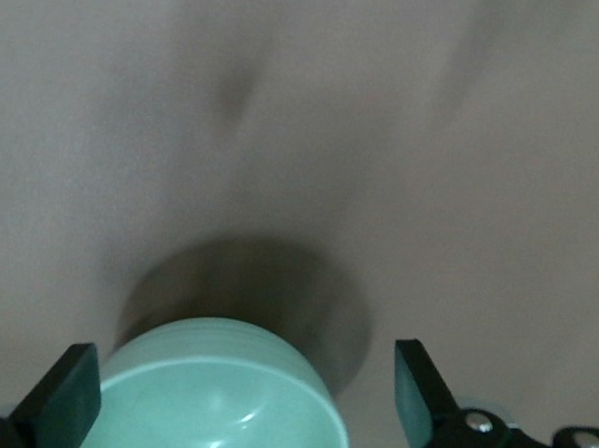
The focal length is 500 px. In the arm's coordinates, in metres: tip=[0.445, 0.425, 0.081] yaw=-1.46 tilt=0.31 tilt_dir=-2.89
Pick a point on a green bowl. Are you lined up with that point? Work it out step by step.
Green bowl: at (208, 395)
Where the gripper would land: (249, 219)
Error right in the image ≈ -0.024 m
Error up in the image ≈ -0.091 m
Image right, in the arm's axes = (cos(yaw), sin(yaw)) = (cos(-1.46), sin(-1.46)) = (0.111, -0.994)
Image up, in the arm's axes = (-sin(yaw), cos(yaw)) = (0.994, 0.111)
Move = error right · image right + error up · image up = -0.024 · (0.111, -0.994) + (-0.091) · (0.994, 0.111) = (-0.093, 0.014) m
New position = tip + move = (0.445, 0.425) + (-0.093, 0.014) = (0.352, 0.439) m
Distance to move = √((-0.093)² + 0.014²) = 0.094 m
Lined up (within 0.02 m)? 0.094 ≥ 0.02, so no
